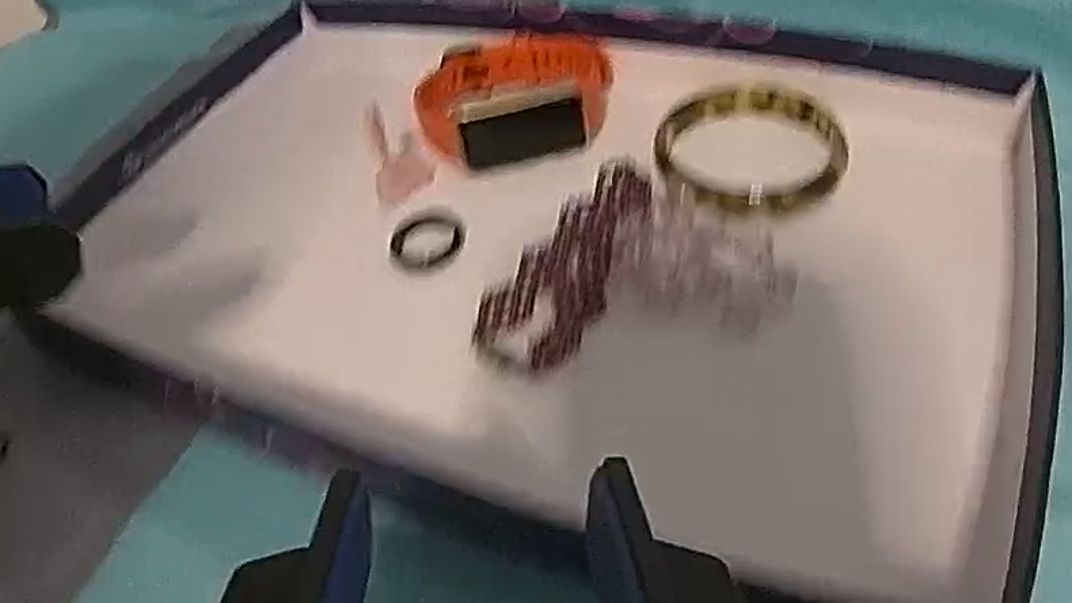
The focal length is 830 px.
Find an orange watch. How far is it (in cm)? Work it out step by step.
Location: (519, 97)
Endpoints: (418, 121), (611, 75)
Apparent size = sqrt((611 - 418)**2 + (121 - 75)**2) = 198 px
True size ~ 6.6 cm
Distance = focal length * true size / apparent size = 830 * 6.6 / 198 = 27.7 cm
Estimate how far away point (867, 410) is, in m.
0.179
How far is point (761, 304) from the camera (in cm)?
20.5
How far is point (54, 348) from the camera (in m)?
0.248
